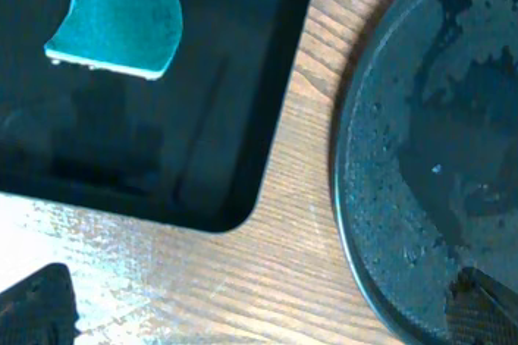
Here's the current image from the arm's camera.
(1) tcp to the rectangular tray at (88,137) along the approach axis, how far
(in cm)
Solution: approx. 20 centimeters
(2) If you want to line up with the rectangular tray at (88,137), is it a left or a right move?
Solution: left
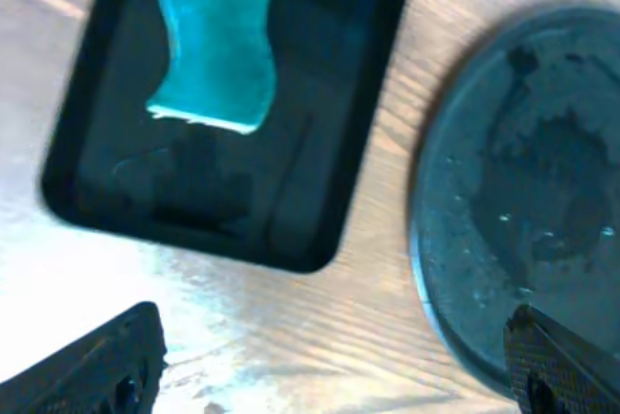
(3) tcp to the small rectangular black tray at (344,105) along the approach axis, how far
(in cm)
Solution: approx. 25 centimeters
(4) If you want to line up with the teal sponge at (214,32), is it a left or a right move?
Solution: left
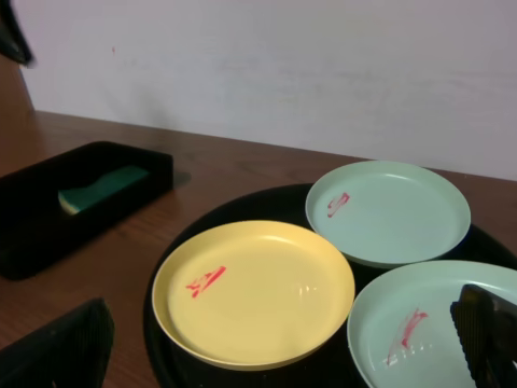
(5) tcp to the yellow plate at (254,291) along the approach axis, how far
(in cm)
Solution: approx. 19 centimeters
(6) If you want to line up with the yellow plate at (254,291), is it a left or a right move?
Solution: left
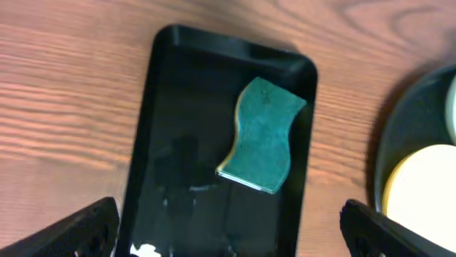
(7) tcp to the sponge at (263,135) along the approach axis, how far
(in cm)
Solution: approx. 16 centimeters
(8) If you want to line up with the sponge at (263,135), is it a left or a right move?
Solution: right
